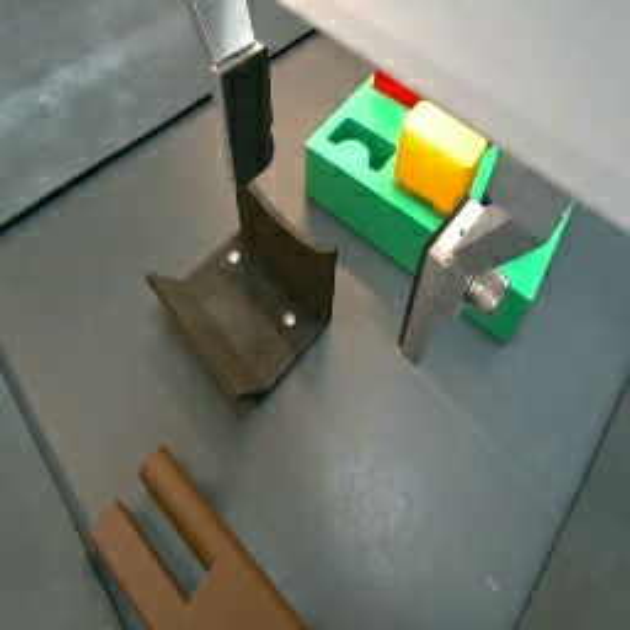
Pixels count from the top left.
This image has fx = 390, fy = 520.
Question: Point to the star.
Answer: can't see any star

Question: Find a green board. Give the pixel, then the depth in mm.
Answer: (372,203), 360 mm

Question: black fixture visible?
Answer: yes

